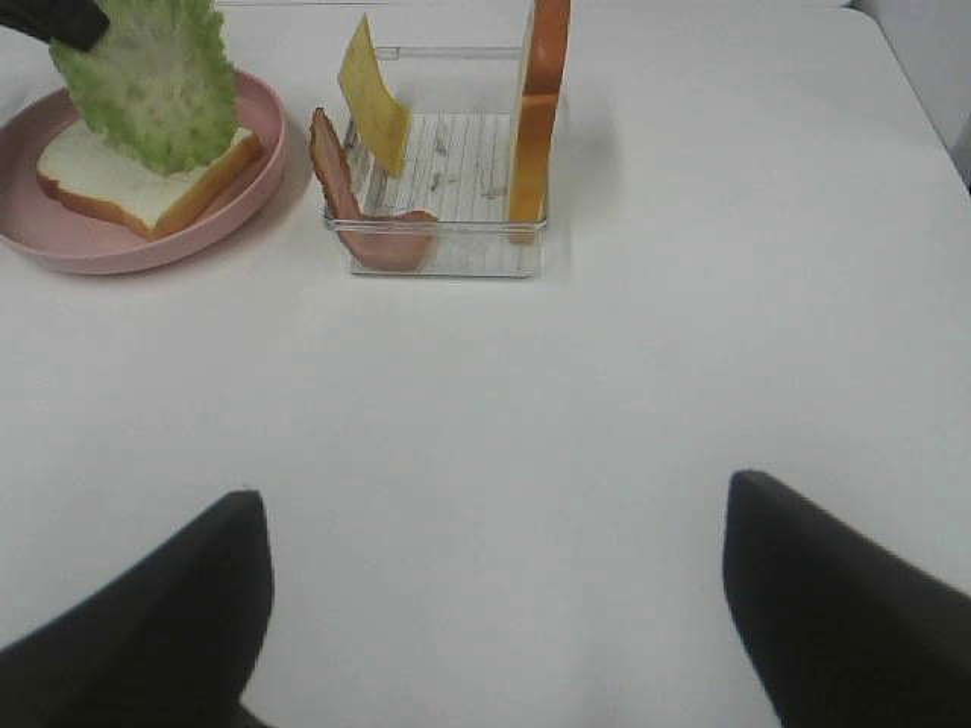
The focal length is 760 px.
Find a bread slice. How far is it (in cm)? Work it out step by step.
Pixel: (99, 182)
Opposite edges: (38, 176), (229, 185)
Apparent size = √((229 - 38)² + (185 - 176)²) = 191 px
Physical size ≈ 12.0 cm
Depth = focal length · physical size / apparent size = 760 · 12.0 / 191 = 47.7 cm
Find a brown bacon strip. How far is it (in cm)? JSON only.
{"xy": [383, 251], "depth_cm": 46.1}
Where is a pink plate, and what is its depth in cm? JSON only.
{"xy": [65, 241], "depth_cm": 48.9}
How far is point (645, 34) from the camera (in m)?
0.64
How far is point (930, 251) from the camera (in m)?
0.47
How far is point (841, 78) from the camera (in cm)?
59.4
